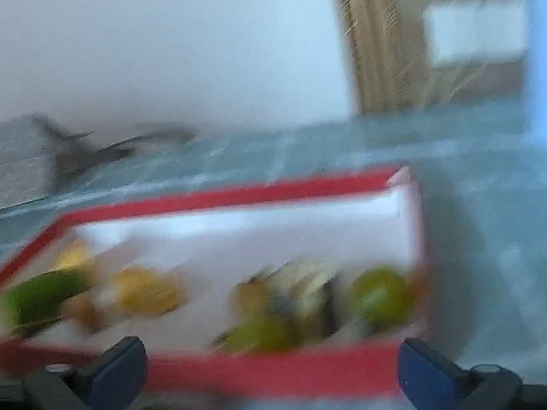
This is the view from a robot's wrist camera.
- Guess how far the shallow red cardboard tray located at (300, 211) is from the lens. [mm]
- 368mm or so.
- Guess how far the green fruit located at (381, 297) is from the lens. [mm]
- 229mm or so.
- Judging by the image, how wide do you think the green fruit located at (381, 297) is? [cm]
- 3.2cm or so.
